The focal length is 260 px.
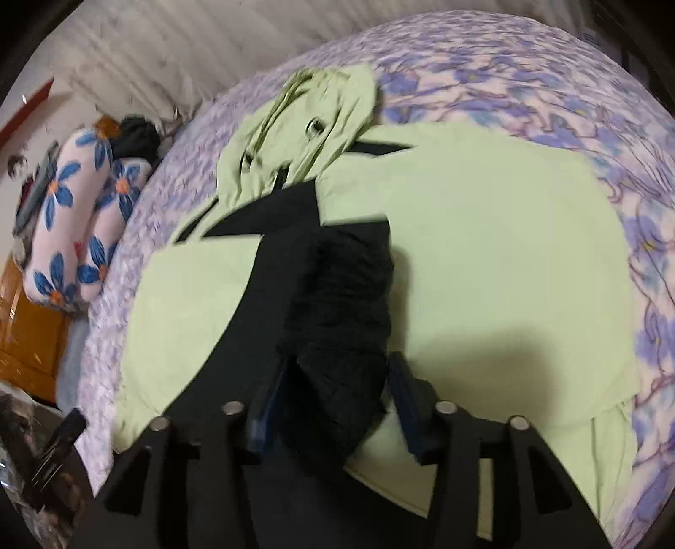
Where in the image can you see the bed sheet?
[549, 85]

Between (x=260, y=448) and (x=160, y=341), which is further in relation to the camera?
(x=160, y=341)

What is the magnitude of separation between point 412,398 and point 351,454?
0.069 m

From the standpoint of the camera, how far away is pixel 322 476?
0.378 ft

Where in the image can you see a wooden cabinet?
(30,321)

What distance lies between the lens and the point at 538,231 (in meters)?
0.127

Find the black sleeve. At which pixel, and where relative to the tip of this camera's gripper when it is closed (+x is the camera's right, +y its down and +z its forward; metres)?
[338, 296], offset (-0.001, -0.034, 0.010)

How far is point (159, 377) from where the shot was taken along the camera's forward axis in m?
0.222

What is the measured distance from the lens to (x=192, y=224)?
309 millimetres

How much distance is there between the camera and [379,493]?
11.2 centimetres

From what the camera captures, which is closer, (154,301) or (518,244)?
(518,244)

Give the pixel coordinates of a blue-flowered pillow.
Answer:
[76,228]

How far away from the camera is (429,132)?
0.683 ft

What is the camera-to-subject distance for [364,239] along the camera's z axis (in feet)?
0.493

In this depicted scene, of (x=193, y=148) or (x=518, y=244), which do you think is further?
(x=193, y=148)

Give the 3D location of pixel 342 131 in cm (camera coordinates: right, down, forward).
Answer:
(0.4, -17.1, 24.0)

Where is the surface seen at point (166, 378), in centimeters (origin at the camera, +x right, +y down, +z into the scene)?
(-18.2, 9.2, 21.7)

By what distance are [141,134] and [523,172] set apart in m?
1.286

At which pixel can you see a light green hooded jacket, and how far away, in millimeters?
(485, 254), 142 millimeters

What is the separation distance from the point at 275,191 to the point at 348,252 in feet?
0.471

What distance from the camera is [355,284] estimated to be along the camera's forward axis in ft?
0.463

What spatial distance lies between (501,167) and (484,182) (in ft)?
0.085
